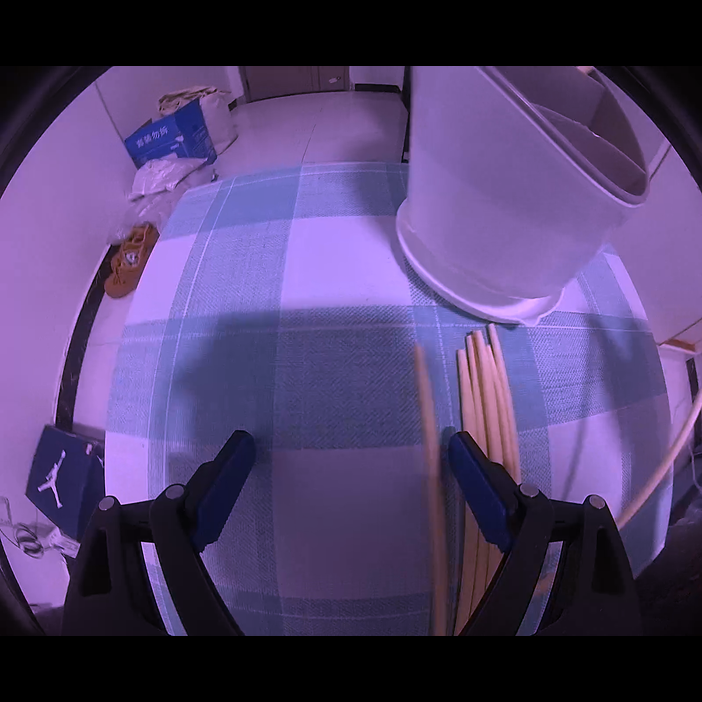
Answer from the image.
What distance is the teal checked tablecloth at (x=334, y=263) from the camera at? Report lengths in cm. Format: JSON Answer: {"result_cm": 15.0}
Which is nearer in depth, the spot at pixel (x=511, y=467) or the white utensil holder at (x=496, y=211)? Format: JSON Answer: {"result": "white utensil holder at (x=496, y=211)"}
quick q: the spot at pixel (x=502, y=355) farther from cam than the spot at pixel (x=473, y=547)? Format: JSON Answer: {"result": true}
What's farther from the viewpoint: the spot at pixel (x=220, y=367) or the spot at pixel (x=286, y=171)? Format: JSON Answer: {"result": "spot at pixel (x=286, y=171)"}
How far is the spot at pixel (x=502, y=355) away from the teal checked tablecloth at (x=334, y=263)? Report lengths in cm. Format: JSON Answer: {"result_cm": 10.7}
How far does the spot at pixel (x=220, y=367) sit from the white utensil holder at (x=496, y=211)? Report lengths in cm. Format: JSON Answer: {"result_cm": 14.2}
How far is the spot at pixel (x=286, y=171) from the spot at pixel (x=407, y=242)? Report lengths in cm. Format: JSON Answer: {"result_cm": 14.1}
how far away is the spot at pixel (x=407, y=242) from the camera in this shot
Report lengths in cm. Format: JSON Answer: {"result_cm": 13.5}
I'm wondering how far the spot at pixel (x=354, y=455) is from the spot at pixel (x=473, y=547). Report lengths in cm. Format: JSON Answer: {"result_cm": 7.4}
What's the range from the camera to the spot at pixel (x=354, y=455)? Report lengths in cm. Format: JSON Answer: {"result_cm": 11.5}
